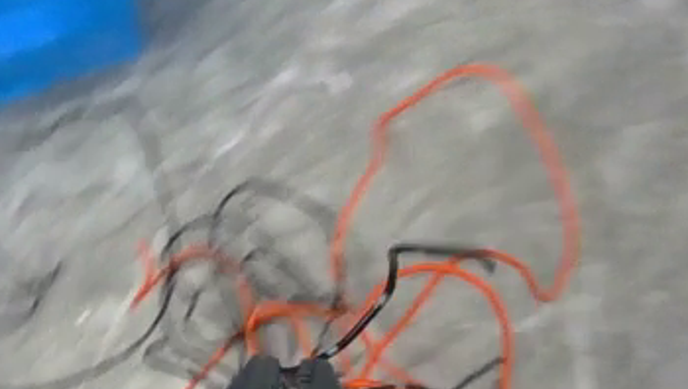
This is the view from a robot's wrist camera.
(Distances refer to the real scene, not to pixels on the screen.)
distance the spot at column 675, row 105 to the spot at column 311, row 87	0.122 meters
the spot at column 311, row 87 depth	0.310 meters
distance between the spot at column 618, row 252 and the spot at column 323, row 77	0.118 meters
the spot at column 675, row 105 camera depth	0.274 meters
